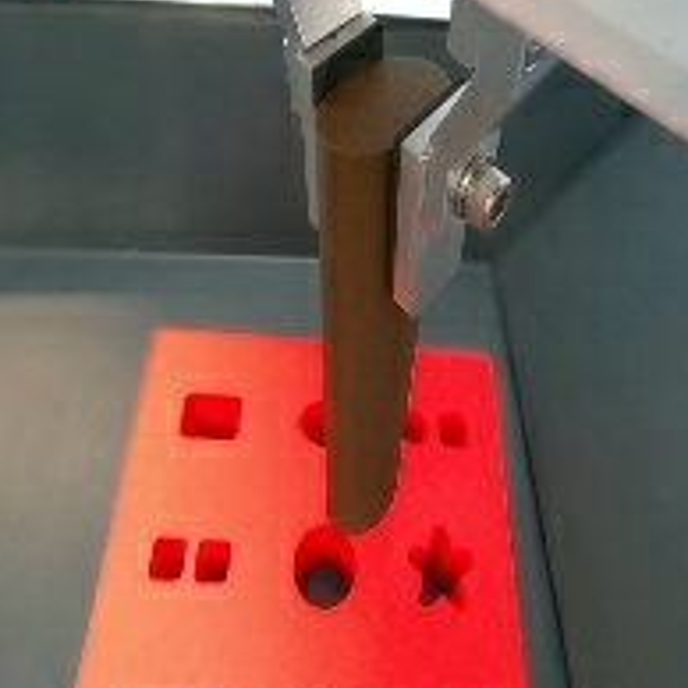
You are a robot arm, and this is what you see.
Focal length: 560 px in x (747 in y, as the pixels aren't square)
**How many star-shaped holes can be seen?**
There is one star-shaped hole.

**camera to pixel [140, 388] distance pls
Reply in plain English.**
0.410 m or so.

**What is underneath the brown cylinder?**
A red board with shaped holes is underneath the brown cylinder.

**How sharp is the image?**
Slightly soft and low resolution

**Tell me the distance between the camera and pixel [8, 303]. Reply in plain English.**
Approximately 0.437 m.

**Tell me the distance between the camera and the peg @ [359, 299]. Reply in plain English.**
Roughly 0.150 m.

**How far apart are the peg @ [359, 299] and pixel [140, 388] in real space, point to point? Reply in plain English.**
Around 0.304 m, point to point.

